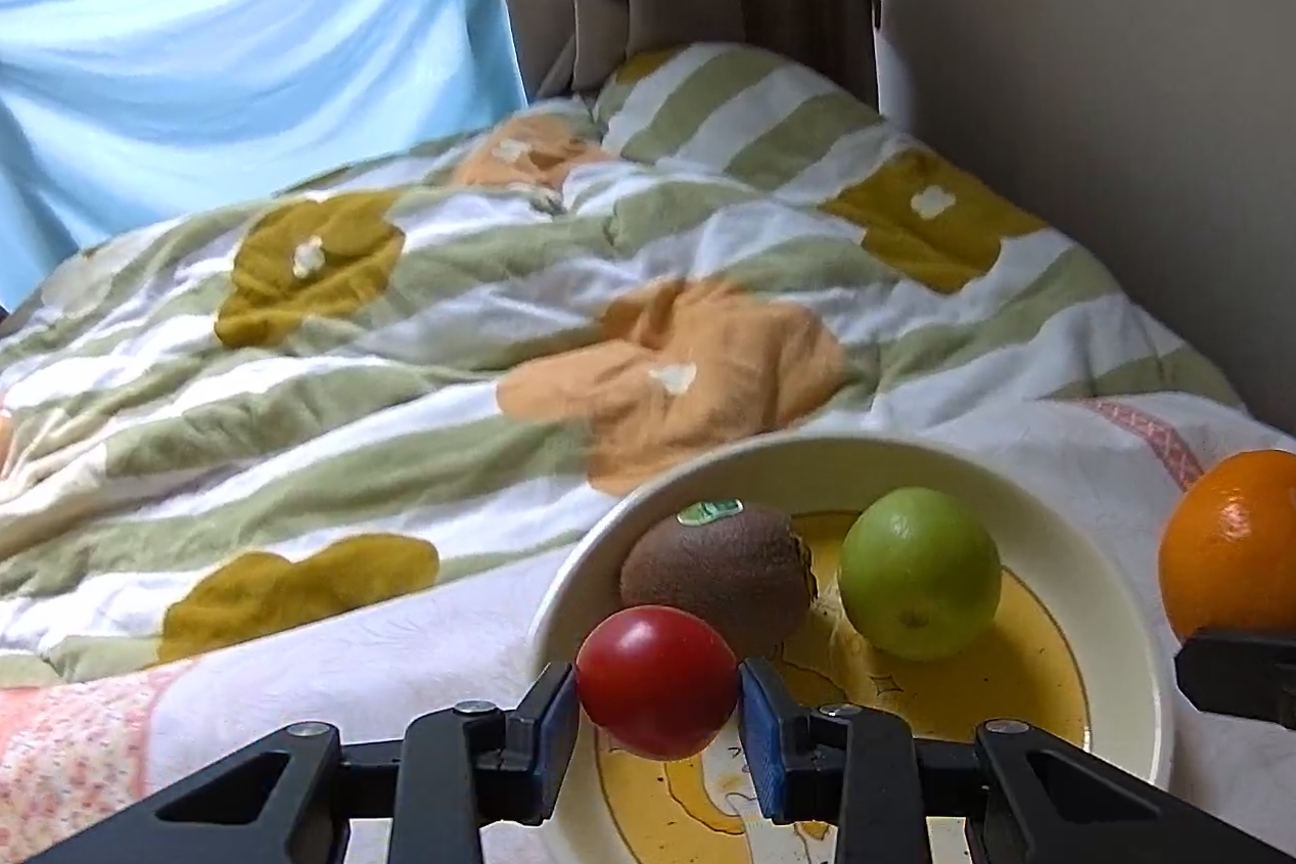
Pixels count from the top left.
If you walked around to the far side and faced the camera, would the green fruit at <918, 571> be on your left or right relative to the brown kiwi? Answer in JSON. Answer: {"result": "left"}
To tow the green fruit at <918, 571> toward the nearer side edge of the picture, do you pull it right? Answer in JSON. Answer: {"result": "yes"}
